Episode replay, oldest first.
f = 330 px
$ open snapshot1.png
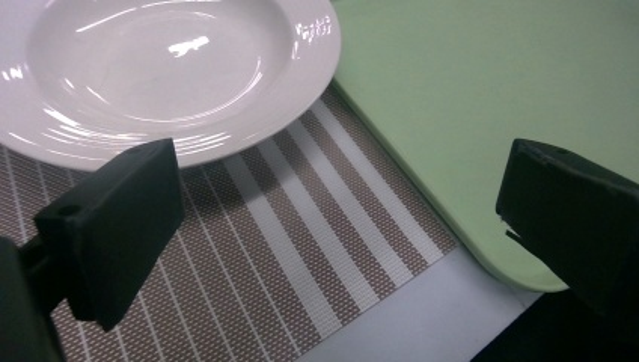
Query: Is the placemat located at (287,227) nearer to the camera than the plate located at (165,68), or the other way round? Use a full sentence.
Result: Between the placemat located at (287,227) and the plate located at (165,68), the nearer to the camera turns out to be the placemat.
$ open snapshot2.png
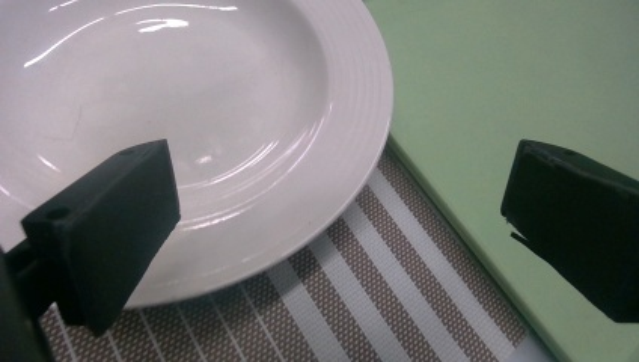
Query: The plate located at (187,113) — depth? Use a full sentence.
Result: From the lens, the plate located at (187,113) is about 16.5 centimetres away.
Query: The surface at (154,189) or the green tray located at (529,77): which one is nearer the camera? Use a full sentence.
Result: For the surface at (154,189) versus the green tray located at (529,77), closer to the camera is the surface at (154,189).
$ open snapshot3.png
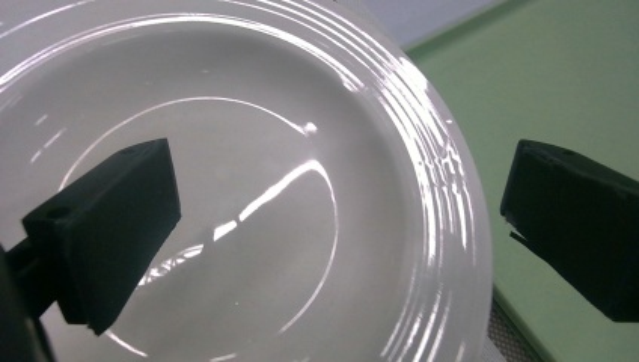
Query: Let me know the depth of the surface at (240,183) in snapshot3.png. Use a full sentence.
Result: Along the camera's viewing axis, the surface at (240,183) in snapshot3.png is 14.4 centimetres out.
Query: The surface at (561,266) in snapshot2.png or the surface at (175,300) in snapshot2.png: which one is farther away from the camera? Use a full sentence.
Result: Of the surface at (561,266) in snapshot2.png and the surface at (175,300) in snapshot2.png, the one farther from the camera is the surface at (175,300) in snapshot2.png.
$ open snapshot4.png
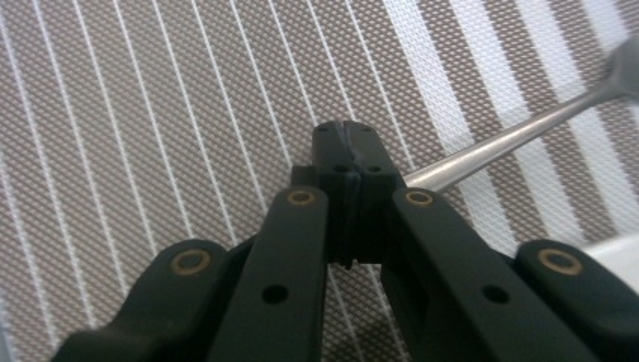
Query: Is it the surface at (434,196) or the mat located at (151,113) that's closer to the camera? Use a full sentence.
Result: Of the surface at (434,196) and the mat located at (151,113), the shallower in depth is the surface at (434,196).
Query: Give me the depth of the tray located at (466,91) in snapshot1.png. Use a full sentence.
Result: The z-distance from the camera to the tray located at (466,91) in snapshot1.png is 24.5 centimetres.
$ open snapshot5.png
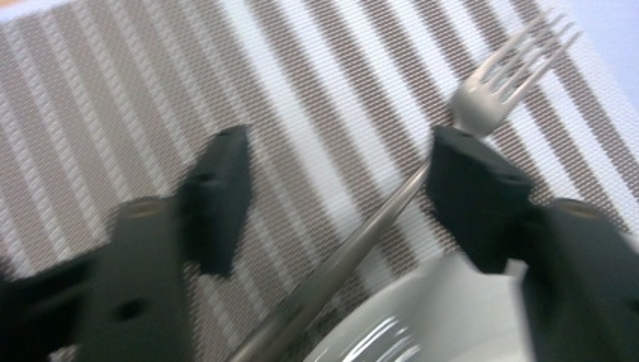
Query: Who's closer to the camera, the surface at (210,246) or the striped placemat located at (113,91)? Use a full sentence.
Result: Of the surface at (210,246) and the striped placemat located at (113,91), nearest the camera position is the surface at (210,246).
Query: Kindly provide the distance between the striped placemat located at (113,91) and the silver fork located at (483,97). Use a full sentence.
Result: Measured point to point, the striped placemat located at (113,91) and the silver fork located at (483,97) are 14.6 centimetres apart.
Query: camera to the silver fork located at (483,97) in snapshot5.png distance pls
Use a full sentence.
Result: Looking through the camera, the silver fork located at (483,97) in snapshot5.png is about 13.7 centimetres away.
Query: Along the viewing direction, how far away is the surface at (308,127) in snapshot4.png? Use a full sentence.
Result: The depth of the surface at (308,127) in snapshot4.png is 10.6 centimetres.
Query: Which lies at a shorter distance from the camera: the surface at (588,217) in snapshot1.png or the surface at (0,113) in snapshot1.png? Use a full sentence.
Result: Checking the surface at (588,217) in snapshot1.png against the surface at (0,113) in snapshot1.png, the one with less depth is the surface at (588,217) in snapshot1.png.
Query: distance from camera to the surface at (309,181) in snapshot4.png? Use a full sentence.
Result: The surface at (309,181) in snapshot4.png is at a depth of 8.7 centimetres.
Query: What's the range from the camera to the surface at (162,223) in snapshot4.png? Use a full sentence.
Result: The surface at (162,223) in snapshot4.png has a depth from the camera of 10.2 centimetres.
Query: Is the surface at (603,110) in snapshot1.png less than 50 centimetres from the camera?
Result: Yes.
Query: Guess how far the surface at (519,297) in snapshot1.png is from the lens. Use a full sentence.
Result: The scene depth at the surface at (519,297) in snapshot1.png is 17.5 centimetres.
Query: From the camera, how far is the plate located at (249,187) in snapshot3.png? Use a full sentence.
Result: The scene depth at the plate located at (249,187) in snapshot3.png is 14.4 centimetres.
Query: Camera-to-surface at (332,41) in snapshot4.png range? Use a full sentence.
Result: From where the picture was taken, the surface at (332,41) in snapshot4.png is about 10.9 centimetres away.
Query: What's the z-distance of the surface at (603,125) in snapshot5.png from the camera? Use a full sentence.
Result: From the lens, the surface at (603,125) in snapshot5.png is about 14.4 centimetres away.
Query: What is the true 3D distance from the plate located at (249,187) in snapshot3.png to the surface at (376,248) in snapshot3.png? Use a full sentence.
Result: The estimated distance from the surface at (376,248) in snapshot3.png to the plate located at (249,187) in snapshot3.png is 6.0 centimetres.
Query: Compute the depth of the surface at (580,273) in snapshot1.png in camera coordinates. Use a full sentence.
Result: The surface at (580,273) in snapshot1.png appears at a camera distance of 7.0 centimetres.
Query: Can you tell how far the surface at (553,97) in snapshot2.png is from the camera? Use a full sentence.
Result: Looking through the camera, the surface at (553,97) in snapshot2.png is about 22.6 centimetres away.
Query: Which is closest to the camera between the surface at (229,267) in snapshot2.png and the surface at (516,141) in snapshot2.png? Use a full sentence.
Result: Of the two, the surface at (229,267) in snapshot2.png and the surface at (516,141) in snapshot2.png, the one nearest the camera is the surface at (229,267) in snapshot2.png.
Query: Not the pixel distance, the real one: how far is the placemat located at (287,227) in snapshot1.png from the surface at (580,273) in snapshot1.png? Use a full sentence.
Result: The distance from the placemat located at (287,227) in snapshot1.png to the surface at (580,273) in snapshot1.png is 13.1 centimetres.
